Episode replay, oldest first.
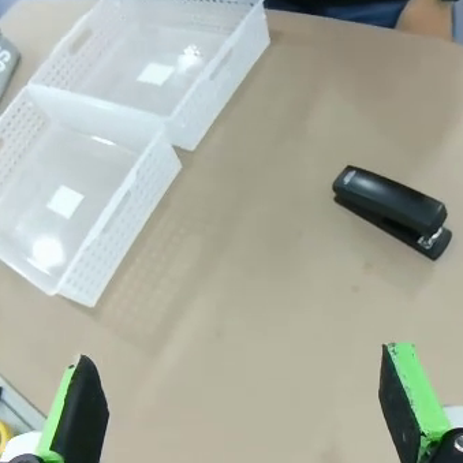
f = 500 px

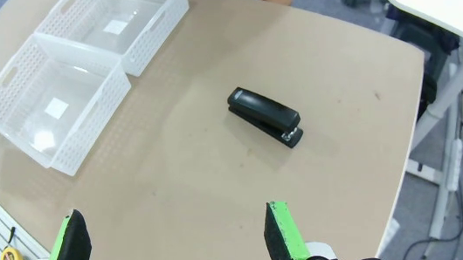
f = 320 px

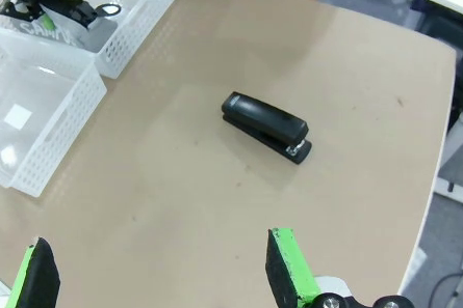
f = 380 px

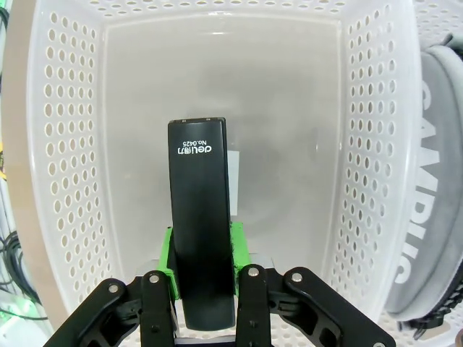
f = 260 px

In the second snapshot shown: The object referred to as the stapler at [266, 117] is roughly 118 mm long.
